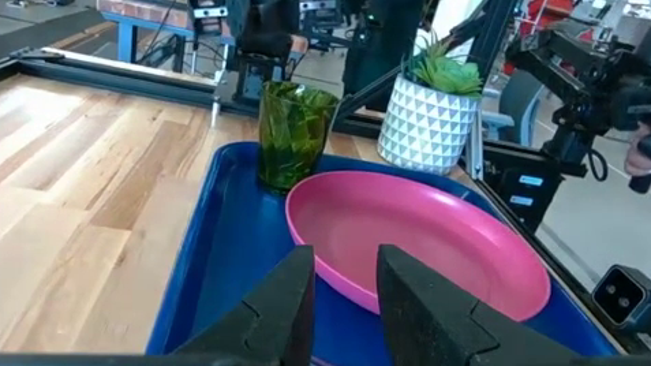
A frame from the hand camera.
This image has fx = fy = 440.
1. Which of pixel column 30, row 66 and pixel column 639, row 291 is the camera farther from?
pixel column 30, row 66
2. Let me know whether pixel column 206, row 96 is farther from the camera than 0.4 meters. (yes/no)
Yes.
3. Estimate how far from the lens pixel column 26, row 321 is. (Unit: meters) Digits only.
0.278
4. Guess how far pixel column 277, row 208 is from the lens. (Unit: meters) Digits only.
0.487
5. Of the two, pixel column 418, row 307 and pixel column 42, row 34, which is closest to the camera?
pixel column 418, row 307
